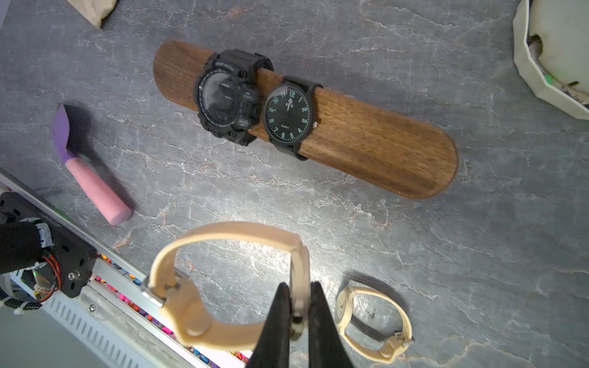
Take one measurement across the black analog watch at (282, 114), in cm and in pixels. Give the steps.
Physical size ≈ 4.0 cm
Opposite edges: (263, 109), (316, 123)
Apparent size = √((316 − 263)² + (123 − 109)²) = 55 px
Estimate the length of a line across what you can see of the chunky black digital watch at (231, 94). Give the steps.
Physical size ≈ 5.2 cm
Opposite edges: (194, 85), (260, 102)
Apparent size = √((260 − 194)² + (102 − 85)²) = 68 px
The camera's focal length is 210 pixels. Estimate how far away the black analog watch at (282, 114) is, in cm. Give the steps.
Distance = focal length × physical size ÷ apparent size = 210 × 4.0 ÷ 55 = 15.3 cm
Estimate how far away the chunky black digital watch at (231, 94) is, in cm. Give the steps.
Distance = focal length × physical size ÷ apparent size = 210 × 5.2 ÷ 68 = 16.1 cm
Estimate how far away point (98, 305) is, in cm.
28.8
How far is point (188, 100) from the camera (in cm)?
18.0
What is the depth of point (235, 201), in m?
0.26
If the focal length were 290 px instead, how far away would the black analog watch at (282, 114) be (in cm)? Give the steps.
Distance = focal length × physical size ÷ apparent size = 290 × 4.0 ÷ 55 = 21.1 cm
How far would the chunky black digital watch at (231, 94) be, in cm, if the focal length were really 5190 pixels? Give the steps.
Distance = focal length × physical size ÷ apparent size = 5190 × 5.2 ÷ 68 = 396.9 cm
